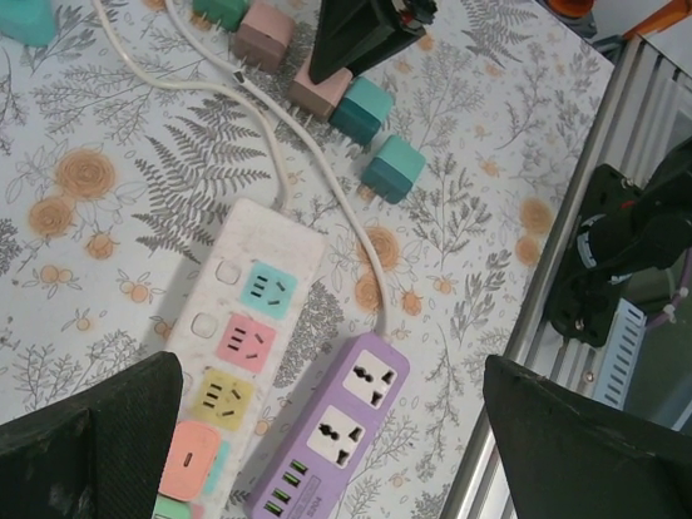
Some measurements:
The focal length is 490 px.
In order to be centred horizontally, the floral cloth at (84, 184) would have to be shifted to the right.
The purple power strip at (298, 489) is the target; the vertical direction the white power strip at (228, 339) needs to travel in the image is down.
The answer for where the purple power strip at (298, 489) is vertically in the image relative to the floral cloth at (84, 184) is down.
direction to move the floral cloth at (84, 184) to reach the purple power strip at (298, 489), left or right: right
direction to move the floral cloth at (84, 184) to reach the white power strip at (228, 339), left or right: right
